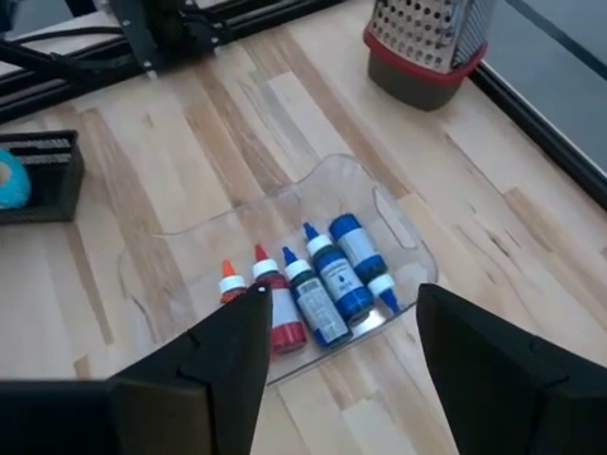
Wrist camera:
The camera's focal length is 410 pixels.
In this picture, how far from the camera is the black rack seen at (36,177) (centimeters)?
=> Around 53.4 centimetres.
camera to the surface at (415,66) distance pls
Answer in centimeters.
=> Around 52.4 centimetres.
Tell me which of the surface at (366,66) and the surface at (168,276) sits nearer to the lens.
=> The surface at (168,276).
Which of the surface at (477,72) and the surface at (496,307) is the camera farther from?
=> The surface at (477,72).
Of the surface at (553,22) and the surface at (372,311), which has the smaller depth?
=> The surface at (372,311).
